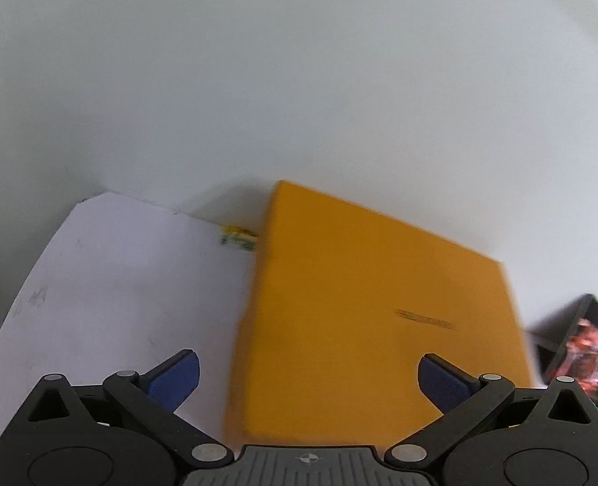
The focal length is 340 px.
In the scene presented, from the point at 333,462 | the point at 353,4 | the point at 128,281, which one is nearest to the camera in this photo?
the point at 333,462

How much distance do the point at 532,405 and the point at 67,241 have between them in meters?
0.47

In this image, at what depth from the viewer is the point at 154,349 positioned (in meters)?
0.32

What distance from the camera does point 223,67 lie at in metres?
0.33

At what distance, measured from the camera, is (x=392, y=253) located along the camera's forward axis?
31.1 centimetres

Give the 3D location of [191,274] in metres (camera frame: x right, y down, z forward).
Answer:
(-0.132, 0.037, 0.399)

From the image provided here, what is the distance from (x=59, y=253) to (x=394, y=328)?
395mm

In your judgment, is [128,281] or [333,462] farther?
[128,281]

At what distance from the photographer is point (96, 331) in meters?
0.31

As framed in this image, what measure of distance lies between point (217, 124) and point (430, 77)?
0.25 m

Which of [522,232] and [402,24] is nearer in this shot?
[402,24]

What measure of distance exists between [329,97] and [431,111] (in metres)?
0.12

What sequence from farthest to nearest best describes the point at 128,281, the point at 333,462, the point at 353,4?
1. the point at 128,281
2. the point at 353,4
3. the point at 333,462

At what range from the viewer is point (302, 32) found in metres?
0.30

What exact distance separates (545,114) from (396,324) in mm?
337

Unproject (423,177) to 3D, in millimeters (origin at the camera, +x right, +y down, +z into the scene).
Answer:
(157, -85, 402)

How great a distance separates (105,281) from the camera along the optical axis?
35.1 centimetres

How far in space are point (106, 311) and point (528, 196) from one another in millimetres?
564

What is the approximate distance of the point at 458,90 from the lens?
12.88 inches

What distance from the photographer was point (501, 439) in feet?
0.17

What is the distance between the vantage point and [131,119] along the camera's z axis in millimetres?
370

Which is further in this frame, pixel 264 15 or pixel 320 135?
pixel 320 135

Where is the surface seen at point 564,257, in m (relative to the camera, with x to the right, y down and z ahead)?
(0.461, 0.016, 0.452)
